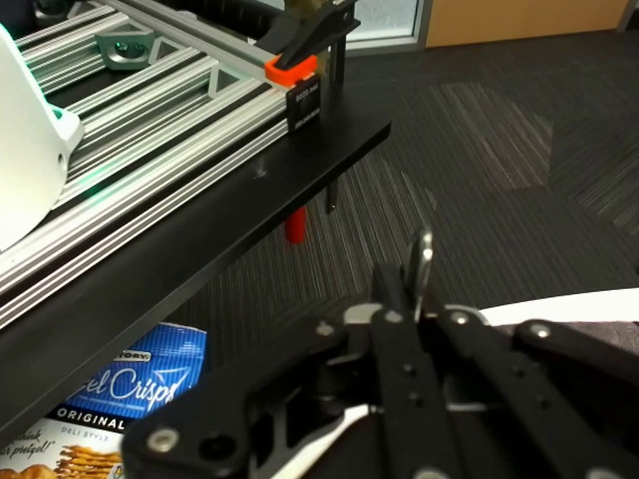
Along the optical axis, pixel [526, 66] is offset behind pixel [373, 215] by 0.56 metres.
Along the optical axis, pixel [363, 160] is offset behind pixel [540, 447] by 1.61 metres.
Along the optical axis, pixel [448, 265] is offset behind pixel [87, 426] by 1.05 metres.
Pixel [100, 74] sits 0.46 metres from the camera.
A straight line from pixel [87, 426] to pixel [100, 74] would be 0.32 metres long.
